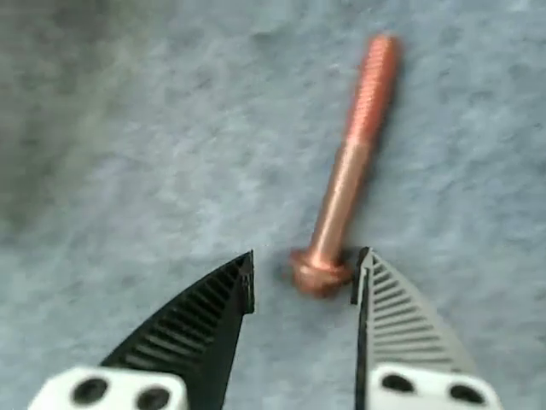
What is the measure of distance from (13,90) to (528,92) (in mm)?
145

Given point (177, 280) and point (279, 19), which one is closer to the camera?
point (279, 19)

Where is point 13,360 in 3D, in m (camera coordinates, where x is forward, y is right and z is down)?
(0.143, -0.097, 0.058)

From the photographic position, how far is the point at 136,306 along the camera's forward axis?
0.131 meters

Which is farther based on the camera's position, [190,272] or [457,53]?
[190,272]

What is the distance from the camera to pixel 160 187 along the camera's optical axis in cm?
11.8

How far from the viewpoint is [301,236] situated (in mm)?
118

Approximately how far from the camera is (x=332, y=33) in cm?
10.1

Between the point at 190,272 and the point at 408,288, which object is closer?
the point at 408,288

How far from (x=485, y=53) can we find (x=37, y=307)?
0.526ft

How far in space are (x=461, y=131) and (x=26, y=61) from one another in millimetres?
125

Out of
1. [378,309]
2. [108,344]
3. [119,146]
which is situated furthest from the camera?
[108,344]

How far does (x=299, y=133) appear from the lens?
110 mm

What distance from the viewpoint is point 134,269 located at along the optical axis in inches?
5.00

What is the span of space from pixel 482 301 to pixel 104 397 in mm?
107

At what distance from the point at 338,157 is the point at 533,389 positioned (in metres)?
0.101

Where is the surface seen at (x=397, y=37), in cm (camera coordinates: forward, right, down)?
(10.0, 3.2, -4.3)

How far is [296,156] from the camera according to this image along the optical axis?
0.112m

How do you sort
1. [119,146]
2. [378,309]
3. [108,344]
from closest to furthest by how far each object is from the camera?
[378,309] → [119,146] → [108,344]

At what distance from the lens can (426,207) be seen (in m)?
0.113

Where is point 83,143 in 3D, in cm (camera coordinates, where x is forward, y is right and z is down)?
(11.7, -5.7, -1.9)

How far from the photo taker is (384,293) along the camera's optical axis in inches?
3.96
